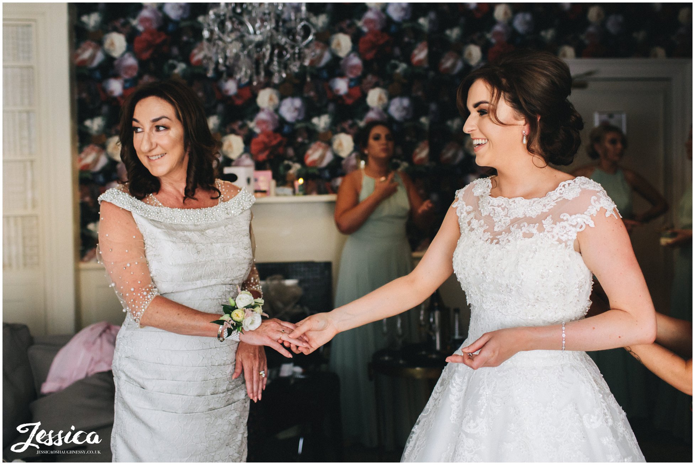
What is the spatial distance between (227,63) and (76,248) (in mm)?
1846

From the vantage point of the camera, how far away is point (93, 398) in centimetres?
268

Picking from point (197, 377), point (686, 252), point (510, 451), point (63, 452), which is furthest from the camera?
point (686, 252)

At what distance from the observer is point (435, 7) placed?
465cm

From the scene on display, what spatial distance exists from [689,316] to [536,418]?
2.74 metres

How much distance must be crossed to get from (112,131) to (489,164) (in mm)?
3705

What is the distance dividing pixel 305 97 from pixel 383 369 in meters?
2.47

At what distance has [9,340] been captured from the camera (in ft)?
9.46

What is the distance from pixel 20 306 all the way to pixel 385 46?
348 cm

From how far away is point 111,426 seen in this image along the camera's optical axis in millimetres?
2602

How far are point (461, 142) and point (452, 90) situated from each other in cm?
43

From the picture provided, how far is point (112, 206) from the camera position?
1.82m

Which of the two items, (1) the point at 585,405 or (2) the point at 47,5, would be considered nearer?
(1) the point at 585,405

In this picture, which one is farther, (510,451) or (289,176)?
(289,176)

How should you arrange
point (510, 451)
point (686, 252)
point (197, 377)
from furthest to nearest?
point (686, 252) > point (197, 377) > point (510, 451)

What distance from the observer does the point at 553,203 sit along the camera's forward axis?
1.58 meters

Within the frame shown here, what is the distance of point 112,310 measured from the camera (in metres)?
4.48

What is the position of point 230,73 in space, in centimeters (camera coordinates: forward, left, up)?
(460, 94, 128)

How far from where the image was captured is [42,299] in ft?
14.2

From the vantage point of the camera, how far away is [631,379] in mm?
4035

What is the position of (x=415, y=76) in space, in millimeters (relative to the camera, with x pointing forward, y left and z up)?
(4602, -549, 1253)

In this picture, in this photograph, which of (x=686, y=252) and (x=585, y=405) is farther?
(x=686, y=252)

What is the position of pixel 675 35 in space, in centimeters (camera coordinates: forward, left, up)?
(470, -270, 162)
